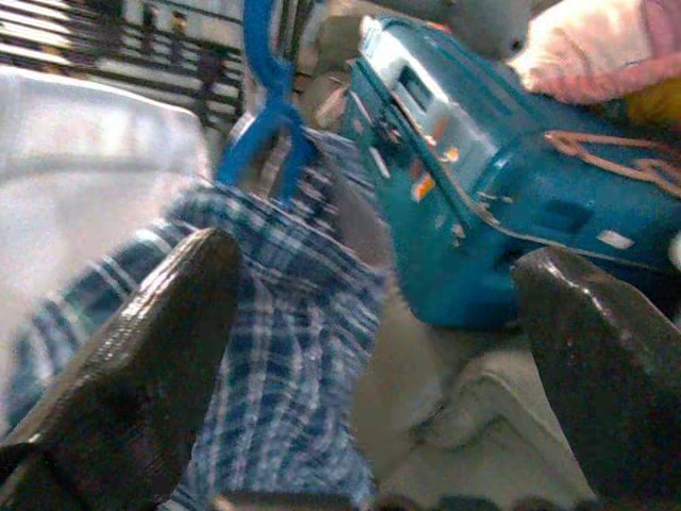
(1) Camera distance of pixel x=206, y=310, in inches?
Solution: Depth: 3.3 inches.
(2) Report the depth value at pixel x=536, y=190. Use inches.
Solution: 17.1 inches from the camera.
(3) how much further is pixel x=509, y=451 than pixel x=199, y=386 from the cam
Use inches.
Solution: Roughly 16.6 inches.
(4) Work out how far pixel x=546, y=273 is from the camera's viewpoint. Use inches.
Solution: That's 3.5 inches.
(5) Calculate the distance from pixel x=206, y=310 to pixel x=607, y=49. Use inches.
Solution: ~26.0 inches
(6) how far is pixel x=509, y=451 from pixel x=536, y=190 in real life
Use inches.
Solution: It comes to 11.9 inches.
